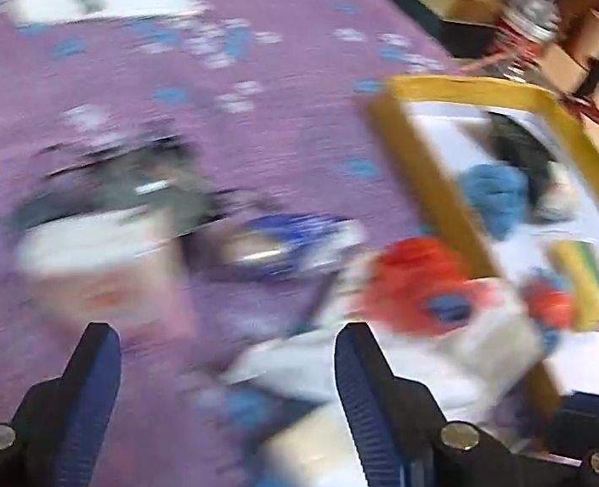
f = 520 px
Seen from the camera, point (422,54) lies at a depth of 21.7 in.
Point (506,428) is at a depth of 10.7 in.
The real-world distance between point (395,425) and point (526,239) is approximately 14.6 in.
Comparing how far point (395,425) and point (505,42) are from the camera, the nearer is point (395,425).
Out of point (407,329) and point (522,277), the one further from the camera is point (522,277).
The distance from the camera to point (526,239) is 16.2 in.
